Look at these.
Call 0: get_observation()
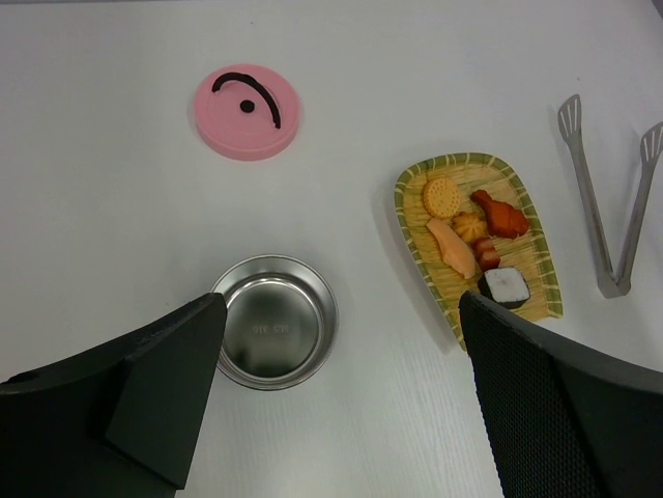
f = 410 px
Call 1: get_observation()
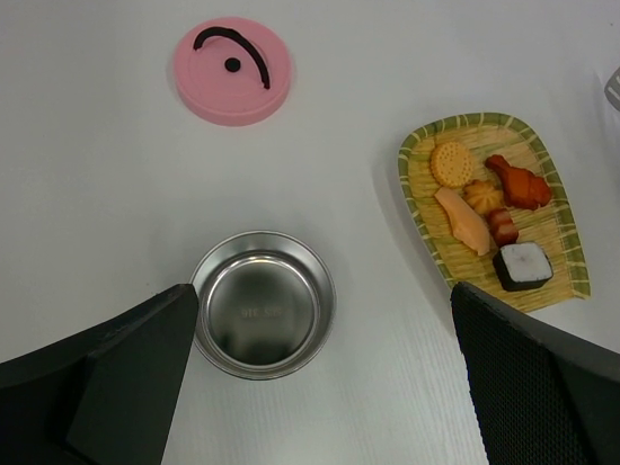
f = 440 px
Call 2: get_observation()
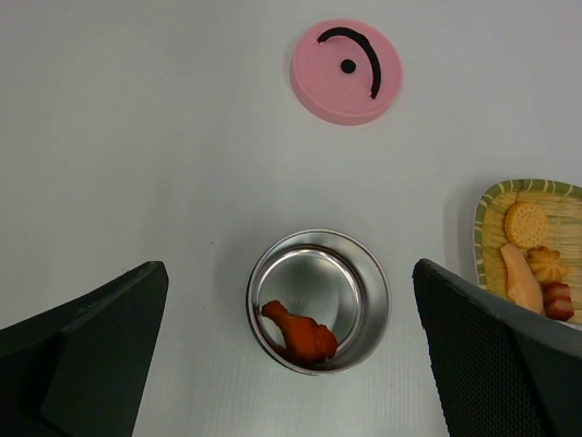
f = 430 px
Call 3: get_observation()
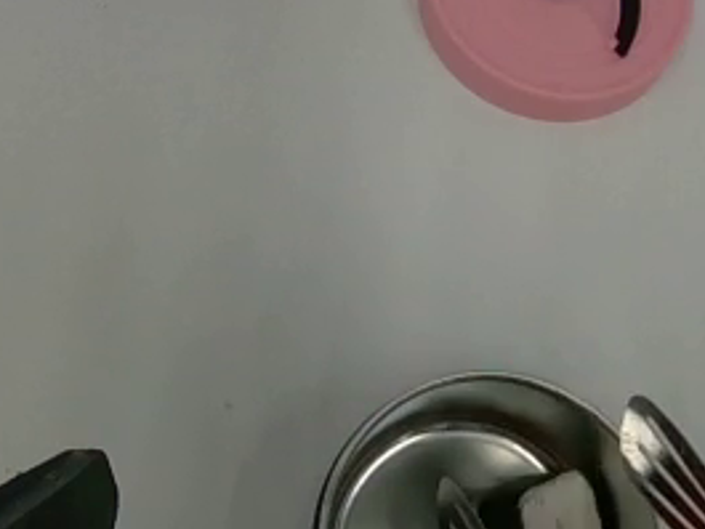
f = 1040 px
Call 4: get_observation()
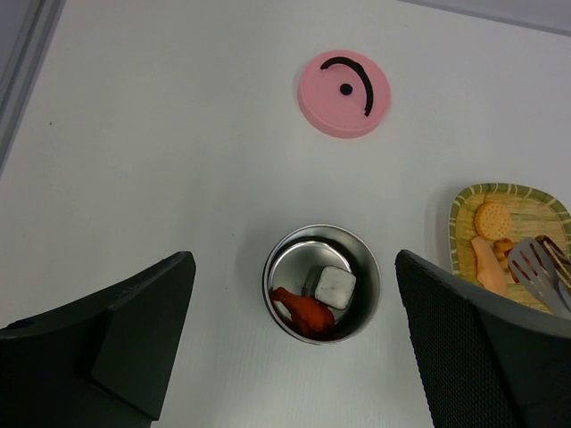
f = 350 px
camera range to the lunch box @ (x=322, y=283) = 37 cm
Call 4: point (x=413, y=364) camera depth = 39 cm
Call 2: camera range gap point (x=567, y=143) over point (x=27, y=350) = 43 cm
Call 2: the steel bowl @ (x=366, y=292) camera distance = 39 cm
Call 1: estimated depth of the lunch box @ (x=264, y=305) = 39 cm
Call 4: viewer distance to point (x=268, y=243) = 41 cm
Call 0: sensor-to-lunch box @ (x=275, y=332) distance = 40 cm
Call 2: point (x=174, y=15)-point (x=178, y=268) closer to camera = point (x=178, y=268)
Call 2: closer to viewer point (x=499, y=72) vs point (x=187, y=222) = point (x=187, y=222)
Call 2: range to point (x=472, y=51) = 51 cm
